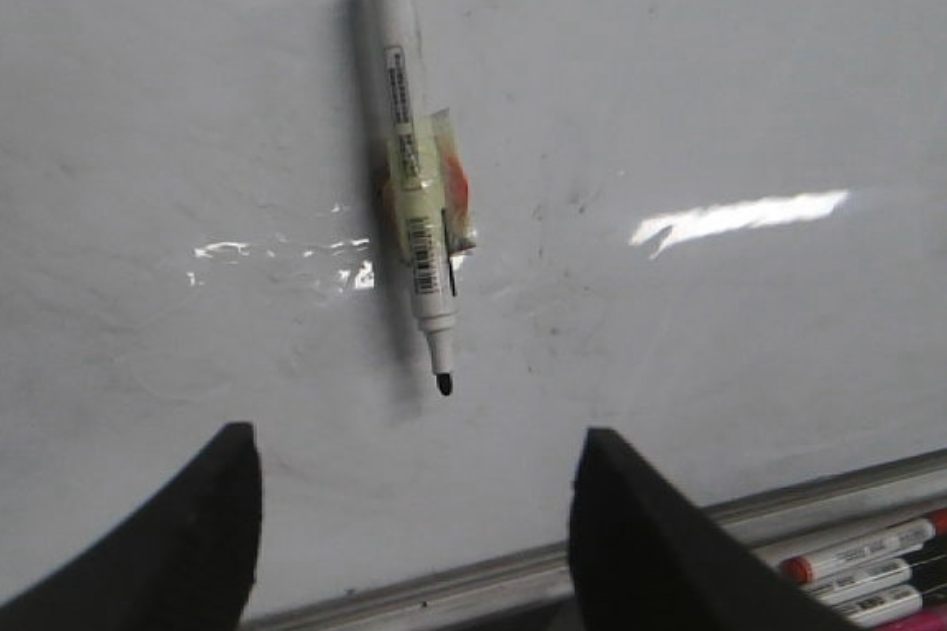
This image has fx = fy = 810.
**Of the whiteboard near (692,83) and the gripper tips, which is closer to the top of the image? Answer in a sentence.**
The whiteboard near (692,83) is nearer the top of the image than the gripper tips.

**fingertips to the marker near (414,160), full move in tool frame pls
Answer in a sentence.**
I'd say 1 millimetre left, 12 millimetres up and 141 millimetres forward.

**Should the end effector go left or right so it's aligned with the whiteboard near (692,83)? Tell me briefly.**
From what I can see, right.

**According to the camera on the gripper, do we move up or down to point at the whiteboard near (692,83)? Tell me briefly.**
Up, in its own frame.

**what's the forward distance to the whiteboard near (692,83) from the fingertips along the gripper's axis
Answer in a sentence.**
I'd say 195 millimetres.

